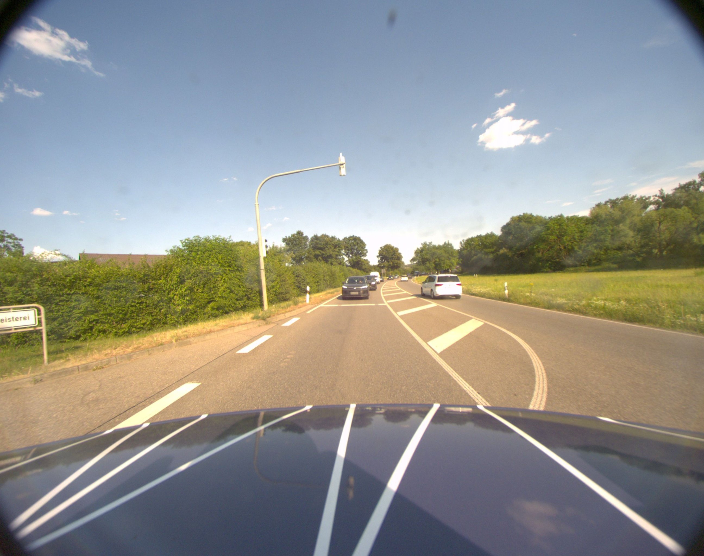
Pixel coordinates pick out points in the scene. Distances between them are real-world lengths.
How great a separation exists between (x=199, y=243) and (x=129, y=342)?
4.95 m

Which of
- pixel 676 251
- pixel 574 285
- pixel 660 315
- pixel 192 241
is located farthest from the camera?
pixel 676 251

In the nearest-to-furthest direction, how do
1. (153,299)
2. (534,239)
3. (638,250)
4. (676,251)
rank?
(153,299) < (638,250) < (676,251) < (534,239)

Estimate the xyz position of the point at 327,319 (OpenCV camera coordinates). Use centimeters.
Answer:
(-101, 156, 981)

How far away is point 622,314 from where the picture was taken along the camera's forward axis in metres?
8.05

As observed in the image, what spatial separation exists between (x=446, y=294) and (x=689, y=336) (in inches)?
326

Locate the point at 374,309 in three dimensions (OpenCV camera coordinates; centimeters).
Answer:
(106, 148, 1254)

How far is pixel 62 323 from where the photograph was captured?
286 inches

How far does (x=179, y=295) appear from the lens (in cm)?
913

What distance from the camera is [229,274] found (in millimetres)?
11150

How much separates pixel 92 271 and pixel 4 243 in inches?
2209

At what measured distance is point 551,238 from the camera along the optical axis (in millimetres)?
68257

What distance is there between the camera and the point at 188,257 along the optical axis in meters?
10.6

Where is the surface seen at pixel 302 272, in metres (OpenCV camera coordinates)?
(-4.61, -0.71, 22.40)

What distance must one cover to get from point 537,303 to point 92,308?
1717 cm

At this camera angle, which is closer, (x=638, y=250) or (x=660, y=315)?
(x=660, y=315)

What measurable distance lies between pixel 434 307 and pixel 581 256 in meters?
63.0

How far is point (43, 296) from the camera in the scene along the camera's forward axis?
23.4ft

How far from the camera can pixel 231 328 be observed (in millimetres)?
7791

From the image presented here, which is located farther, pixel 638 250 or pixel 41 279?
pixel 638 250

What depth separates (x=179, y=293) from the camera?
8909mm

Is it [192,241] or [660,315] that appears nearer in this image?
[660,315]

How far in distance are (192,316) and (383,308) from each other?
835cm
